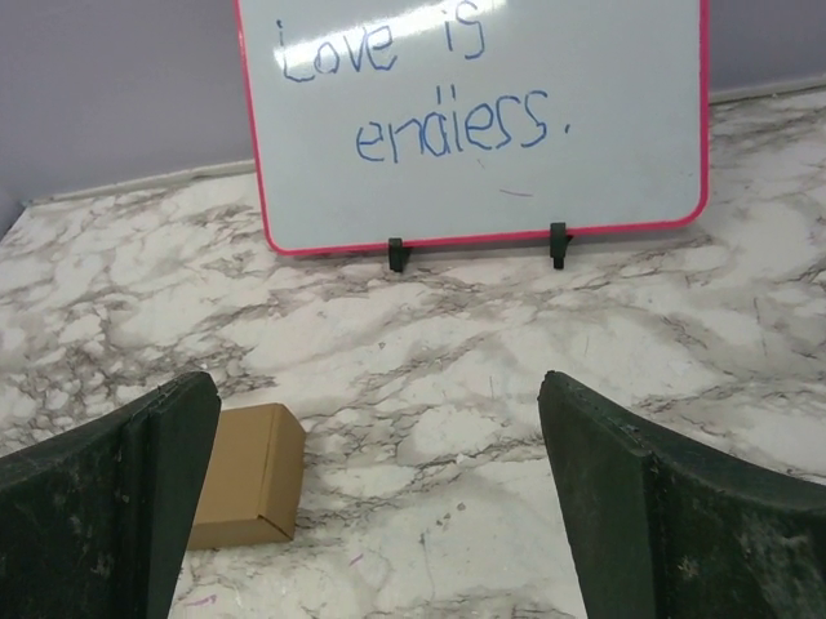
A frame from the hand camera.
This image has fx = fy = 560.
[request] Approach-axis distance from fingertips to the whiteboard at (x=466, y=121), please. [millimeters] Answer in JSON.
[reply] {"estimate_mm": 373}
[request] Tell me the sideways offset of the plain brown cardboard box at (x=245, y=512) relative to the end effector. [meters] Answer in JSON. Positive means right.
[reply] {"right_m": -0.099}
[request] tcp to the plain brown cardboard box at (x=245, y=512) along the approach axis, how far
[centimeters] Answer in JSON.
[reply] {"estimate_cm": 6.2}
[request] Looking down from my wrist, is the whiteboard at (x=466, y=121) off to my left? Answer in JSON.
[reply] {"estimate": false}
